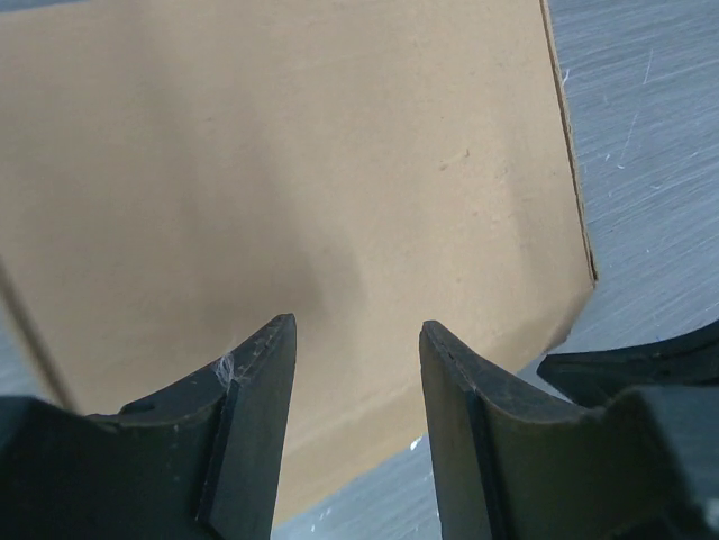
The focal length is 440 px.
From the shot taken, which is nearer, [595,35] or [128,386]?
[128,386]

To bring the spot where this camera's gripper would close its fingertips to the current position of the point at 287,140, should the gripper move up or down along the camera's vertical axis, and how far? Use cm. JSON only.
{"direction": "up", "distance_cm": 8.5}

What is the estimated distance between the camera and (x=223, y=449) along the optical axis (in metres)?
0.073

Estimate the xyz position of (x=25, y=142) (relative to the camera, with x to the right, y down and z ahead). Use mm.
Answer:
(-140, -54, 182)

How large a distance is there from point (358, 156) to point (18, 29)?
0.157m

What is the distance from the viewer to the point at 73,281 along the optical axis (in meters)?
0.195

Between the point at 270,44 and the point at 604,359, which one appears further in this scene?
the point at 604,359

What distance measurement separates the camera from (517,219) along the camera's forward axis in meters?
0.301

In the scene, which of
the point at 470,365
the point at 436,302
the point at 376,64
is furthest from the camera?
the point at 436,302

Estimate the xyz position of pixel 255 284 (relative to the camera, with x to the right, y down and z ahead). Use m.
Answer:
(-0.054, 0.006, 0.229)

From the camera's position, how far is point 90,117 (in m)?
0.191

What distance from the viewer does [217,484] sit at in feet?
0.233

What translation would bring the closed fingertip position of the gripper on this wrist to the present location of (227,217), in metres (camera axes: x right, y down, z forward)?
(-0.064, -0.044, 0.069)

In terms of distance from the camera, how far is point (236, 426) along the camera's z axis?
0.081m

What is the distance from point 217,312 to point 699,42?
432mm

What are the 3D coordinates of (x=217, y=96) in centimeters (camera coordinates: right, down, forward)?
(-6.8, -8.4, 21.0)

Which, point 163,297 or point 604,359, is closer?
point 163,297

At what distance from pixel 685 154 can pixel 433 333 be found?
1.234 feet

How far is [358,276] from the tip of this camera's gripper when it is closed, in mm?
105

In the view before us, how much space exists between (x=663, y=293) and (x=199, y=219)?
38.9 cm

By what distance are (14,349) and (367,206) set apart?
0.181 metres

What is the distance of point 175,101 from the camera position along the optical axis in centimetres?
20.3

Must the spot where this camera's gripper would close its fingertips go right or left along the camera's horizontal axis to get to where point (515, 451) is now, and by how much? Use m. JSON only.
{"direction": "right", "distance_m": 0.023}

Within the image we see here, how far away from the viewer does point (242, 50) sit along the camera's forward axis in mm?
211

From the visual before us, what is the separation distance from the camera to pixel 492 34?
27.1 cm

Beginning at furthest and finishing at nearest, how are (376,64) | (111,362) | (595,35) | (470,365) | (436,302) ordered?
1. (595,35)
2. (436,302)
3. (376,64)
4. (111,362)
5. (470,365)
